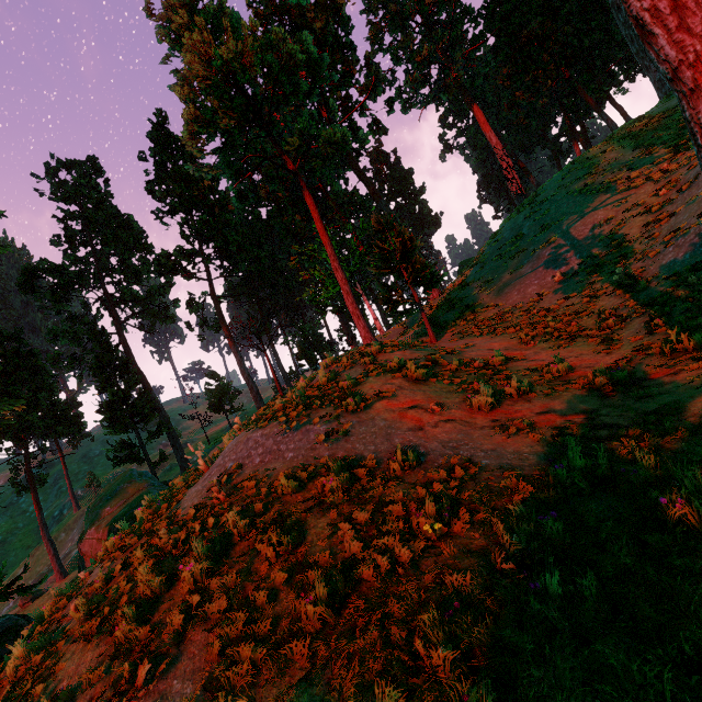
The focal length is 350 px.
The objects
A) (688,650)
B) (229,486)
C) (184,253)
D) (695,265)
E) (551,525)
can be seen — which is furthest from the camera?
(184,253)

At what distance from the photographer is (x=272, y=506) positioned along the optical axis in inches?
231

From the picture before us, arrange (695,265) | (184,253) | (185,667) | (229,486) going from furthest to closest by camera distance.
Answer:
(184,253)
(695,265)
(229,486)
(185,667)

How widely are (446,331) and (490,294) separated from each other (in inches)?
133

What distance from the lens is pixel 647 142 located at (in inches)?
667

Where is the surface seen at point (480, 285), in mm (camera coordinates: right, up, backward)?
(7007, 3518, -18922)

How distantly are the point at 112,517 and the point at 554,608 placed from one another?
1942cm

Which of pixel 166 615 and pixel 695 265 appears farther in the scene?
pixel 695 265

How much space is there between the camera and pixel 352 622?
11.4 feet

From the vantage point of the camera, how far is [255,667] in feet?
11.4

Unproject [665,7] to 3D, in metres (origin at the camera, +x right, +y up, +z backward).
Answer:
(3.21, 3.51, -3.58)

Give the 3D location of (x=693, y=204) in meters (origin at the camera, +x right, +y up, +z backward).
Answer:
(11.17, 4.77, -11.44)

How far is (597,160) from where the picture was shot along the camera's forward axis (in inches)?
744

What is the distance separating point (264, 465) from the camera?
24.0ft

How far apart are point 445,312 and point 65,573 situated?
39.4 meters

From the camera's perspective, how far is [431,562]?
384 centimetres

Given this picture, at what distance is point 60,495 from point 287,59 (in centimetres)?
7185

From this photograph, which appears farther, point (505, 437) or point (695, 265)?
point (695, 265)

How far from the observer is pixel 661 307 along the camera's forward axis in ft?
29.9

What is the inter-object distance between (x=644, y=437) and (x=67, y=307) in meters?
43.2

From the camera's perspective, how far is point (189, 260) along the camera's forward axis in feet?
111

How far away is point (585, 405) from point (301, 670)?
6.09m

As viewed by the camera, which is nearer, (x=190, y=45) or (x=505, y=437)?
(x=505, y=437)
